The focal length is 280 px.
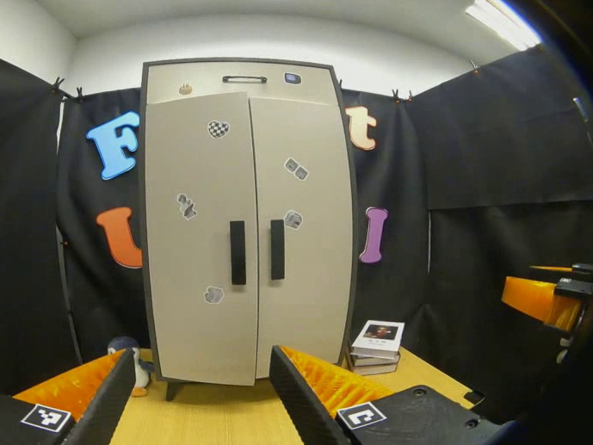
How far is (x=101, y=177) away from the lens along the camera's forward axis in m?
0.973

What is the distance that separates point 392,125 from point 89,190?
5.150ft

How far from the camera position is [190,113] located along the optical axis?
54.0 cm

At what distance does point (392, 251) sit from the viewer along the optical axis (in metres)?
1.344

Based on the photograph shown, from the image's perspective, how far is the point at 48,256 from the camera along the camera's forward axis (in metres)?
0.767

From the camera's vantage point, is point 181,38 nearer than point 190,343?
No

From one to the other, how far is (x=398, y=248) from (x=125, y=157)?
1.405 m

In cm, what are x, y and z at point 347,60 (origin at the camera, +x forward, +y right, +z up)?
(161.0, 45.8, 125.2)

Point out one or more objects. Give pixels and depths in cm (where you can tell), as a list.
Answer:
- penguin toy (140,366)
- pale wooden table (212,435): 44.7 cm
- shoe cabinet (249,219): 56.9 cm
- vertical black handles (237,252): 55.5 cm

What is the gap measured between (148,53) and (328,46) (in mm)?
1244

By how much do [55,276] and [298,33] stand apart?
7.354 ft

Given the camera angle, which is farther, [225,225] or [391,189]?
[391,189]

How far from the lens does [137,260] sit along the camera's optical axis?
1019mm

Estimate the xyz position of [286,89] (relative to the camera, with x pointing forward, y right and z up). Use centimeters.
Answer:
(66.9, -0.2, 40.5)

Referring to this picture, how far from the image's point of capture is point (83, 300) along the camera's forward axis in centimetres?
90.7

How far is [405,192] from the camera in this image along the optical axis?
1.359m

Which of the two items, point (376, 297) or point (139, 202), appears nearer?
point (139, 202)

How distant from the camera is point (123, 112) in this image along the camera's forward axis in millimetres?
1002
